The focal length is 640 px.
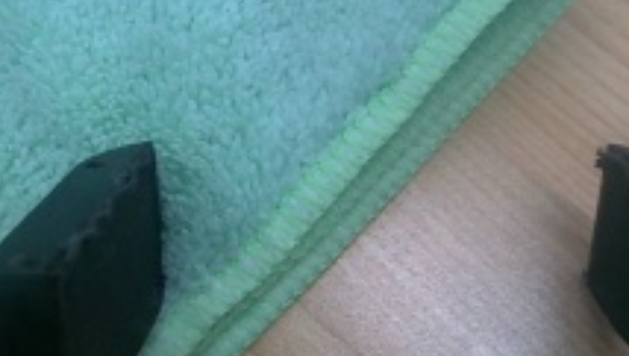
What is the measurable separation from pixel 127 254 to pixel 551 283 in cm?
6.7

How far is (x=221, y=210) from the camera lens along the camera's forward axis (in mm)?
88

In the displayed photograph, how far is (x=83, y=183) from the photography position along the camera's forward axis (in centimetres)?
7.8

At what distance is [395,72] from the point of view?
0.089 metres

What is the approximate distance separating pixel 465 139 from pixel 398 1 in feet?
0.111

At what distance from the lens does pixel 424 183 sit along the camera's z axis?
112 mm

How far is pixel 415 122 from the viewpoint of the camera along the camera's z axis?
0.327 feet

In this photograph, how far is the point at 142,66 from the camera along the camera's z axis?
9.7 centimetres

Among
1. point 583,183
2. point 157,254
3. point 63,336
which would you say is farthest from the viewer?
point 583,183

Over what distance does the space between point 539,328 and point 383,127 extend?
0.139 feet

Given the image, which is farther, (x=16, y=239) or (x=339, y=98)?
(x=339, y=98)

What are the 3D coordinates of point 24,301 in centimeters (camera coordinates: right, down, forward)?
(-2.8, 1.2, 6.2)

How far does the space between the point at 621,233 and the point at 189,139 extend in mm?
60

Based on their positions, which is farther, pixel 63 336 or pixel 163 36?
pixel 163 36

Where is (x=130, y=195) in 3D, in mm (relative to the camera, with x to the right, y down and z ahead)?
(-22, 2, 78)

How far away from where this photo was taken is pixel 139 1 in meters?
0.101

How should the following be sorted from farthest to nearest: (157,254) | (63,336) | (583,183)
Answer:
1. (583,183)
2. (157,254)
3. (63,336)

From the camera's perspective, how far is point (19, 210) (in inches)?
3.64

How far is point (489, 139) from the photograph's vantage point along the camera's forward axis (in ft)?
0.379

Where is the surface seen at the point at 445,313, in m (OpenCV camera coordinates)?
(0.021, 0.022, 0.103)

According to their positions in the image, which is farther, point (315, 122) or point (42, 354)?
point (315, 122)

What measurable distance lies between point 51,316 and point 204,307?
2.6cm

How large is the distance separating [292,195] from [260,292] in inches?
0.70
